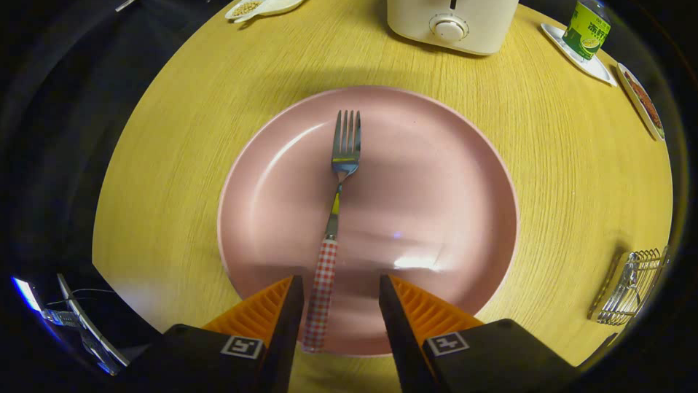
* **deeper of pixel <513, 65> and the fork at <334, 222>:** pixel <513, 65>
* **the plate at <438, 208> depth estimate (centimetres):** 15.5
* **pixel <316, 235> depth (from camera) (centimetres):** 16.0
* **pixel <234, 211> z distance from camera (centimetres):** 15.5
